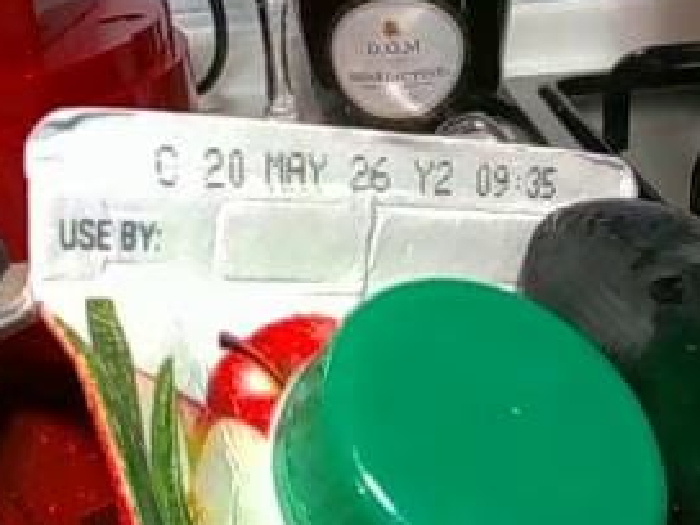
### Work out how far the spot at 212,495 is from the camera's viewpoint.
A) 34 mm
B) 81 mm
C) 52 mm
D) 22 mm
B)

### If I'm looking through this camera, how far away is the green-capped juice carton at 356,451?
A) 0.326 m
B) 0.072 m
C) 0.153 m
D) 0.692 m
B)

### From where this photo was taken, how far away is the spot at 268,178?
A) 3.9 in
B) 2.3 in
A)

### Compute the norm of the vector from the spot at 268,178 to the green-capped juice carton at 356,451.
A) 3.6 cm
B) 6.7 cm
A)

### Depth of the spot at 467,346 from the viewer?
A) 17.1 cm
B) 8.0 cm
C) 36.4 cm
B)

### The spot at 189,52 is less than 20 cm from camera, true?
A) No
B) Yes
A)

